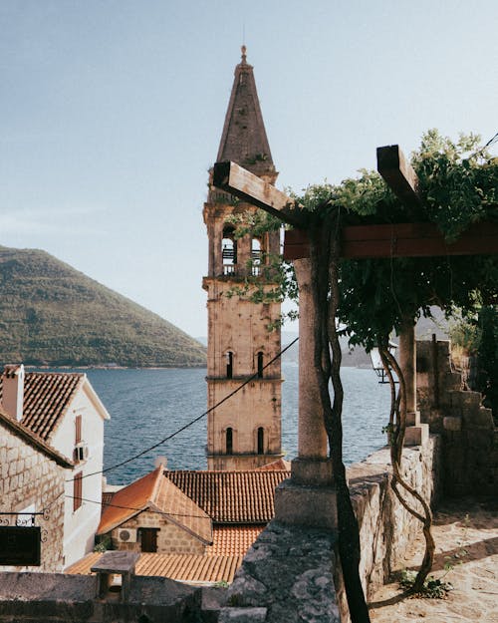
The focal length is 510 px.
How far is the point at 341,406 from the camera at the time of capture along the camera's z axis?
146 inches

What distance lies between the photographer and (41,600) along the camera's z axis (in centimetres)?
406

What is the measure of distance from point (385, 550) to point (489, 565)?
1.10 metres

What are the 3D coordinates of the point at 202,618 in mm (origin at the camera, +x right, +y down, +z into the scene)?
(-354, 2348, 3867)

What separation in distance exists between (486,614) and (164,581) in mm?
2580

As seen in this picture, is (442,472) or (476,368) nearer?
(442,472)

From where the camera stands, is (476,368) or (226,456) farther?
(226,456)

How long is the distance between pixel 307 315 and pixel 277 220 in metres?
0.96

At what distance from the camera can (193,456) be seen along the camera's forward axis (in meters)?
57.6

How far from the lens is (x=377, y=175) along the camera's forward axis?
3.61 metres

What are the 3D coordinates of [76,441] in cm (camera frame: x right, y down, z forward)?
(-636, 476, 1859)

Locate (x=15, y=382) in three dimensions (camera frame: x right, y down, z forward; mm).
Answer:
(-5663, 1715, 12250)

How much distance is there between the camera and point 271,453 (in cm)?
2658

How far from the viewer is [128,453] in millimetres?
61344

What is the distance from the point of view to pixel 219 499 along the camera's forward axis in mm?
20344

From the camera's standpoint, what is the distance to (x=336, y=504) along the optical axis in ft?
12.0

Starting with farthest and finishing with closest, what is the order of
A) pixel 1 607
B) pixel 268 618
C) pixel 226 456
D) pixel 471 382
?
pixel 226 456
pixel 471 382
pixel 1 607
pixel 268 618

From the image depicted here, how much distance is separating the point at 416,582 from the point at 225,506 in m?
16.7

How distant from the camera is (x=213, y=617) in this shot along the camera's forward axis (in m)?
3.87

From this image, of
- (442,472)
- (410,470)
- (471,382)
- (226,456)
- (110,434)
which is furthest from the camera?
(110,434)

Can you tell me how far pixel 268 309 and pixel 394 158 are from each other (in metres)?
24.0

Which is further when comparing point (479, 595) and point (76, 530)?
point (76, 530)

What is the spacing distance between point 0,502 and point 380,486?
5.80m
